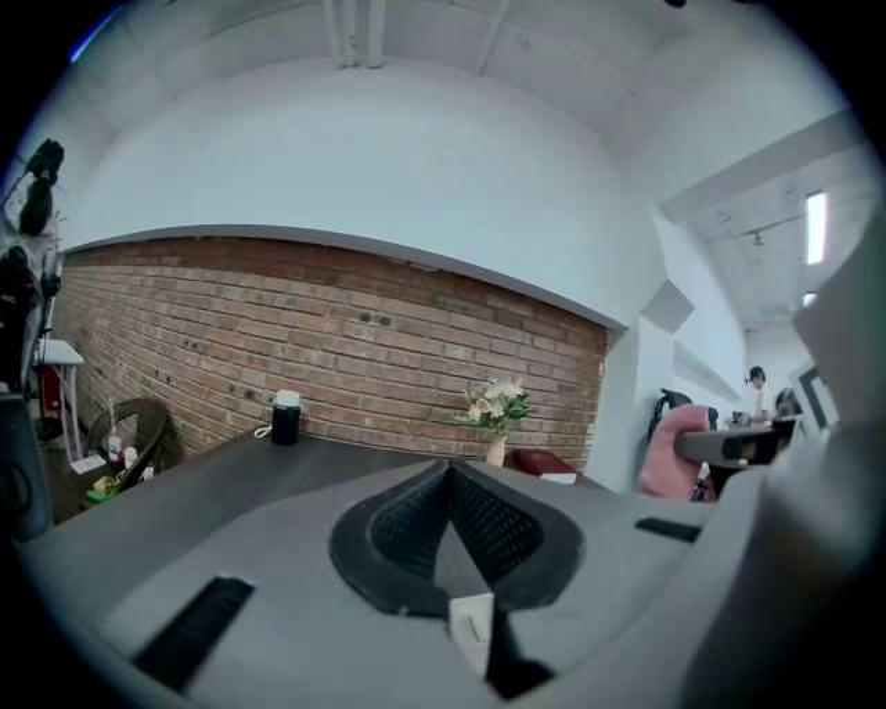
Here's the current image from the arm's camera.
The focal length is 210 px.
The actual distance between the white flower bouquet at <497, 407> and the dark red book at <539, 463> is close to 299mm.
